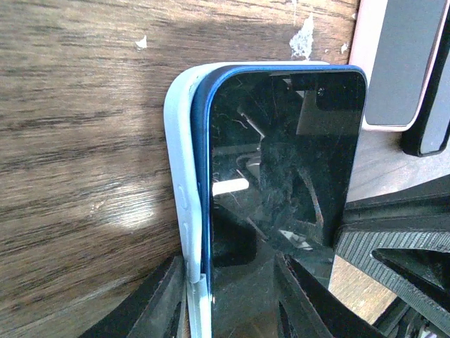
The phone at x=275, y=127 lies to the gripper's right.
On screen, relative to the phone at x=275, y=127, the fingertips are lower.
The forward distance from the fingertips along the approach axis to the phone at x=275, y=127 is 1.4 centimeters.
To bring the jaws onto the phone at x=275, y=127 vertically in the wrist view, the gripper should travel 4.7 centimeters up.
